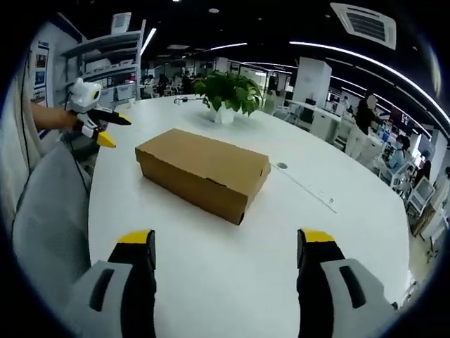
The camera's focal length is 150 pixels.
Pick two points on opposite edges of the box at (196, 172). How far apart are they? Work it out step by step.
True size ≈ 16.2 cm
Edge pixels: (184, 199), (212, 139)
Apparent size = √((212 - 184)² + (199 - 139)²) = 66 px
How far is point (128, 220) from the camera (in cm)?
25.1
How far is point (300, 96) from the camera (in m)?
4.553
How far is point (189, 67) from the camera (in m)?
5.392
